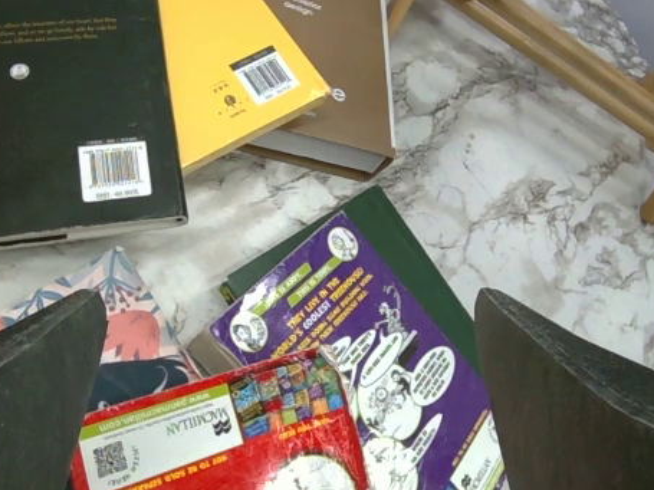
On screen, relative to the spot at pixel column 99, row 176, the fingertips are lower.
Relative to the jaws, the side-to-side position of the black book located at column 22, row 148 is 146mm to the left.
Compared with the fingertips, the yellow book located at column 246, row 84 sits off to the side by 35mm to the left.
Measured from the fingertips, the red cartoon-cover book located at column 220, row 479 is 159mm away.
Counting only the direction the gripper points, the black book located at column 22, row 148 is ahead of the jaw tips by 158mm.
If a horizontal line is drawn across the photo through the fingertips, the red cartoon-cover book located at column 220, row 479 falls below it.
